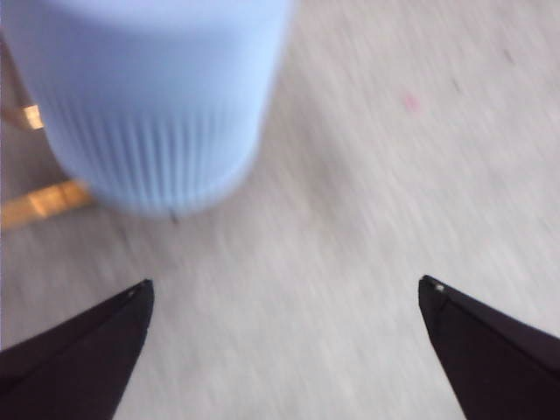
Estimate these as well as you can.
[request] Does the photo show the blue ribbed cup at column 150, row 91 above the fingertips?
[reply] Yes.
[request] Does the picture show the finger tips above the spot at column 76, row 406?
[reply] Yes.
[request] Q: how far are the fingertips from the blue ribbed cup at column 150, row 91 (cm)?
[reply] 7.4 centimetres in a straight line.
